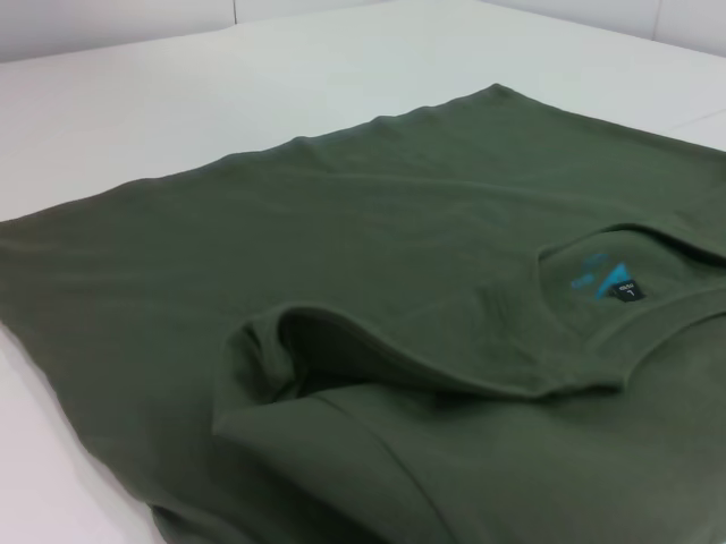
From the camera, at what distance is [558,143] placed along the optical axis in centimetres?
57.6

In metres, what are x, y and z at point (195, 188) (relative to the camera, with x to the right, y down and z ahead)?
(-0.115, -0.063, 0.499)

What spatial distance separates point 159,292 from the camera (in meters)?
0.384

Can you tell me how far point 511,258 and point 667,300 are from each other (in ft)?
0.289

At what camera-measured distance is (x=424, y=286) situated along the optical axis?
1.281 feet

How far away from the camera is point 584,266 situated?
0.403 metres

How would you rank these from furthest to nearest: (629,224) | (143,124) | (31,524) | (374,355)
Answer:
1. (143,124)
2. (629,224)
3. (374,355)
4. (31,524)

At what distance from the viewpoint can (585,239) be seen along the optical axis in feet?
1.411

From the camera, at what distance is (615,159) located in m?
0.542

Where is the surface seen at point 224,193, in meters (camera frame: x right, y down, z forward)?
(-0.094, -0.059, 0.494)

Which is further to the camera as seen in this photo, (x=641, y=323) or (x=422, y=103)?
(x=422, y=103)

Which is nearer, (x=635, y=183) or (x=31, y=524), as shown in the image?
(x=31, y=524)

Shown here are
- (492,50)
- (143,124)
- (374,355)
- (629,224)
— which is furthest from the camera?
(492,50)

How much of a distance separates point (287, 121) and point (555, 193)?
254 mm

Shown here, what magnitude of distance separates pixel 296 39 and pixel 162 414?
0.677 meters

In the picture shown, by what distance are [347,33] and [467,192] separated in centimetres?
49.1

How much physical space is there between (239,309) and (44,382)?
0.328ft

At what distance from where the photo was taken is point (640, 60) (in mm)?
806

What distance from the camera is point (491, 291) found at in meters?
0.379

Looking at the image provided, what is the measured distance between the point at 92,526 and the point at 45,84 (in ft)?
1.891

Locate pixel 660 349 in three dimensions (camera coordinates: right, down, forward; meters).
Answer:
(0.149, 0.036, 0.341)

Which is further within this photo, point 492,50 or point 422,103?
point 492,50

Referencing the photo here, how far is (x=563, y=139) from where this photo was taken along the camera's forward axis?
0.581 meters
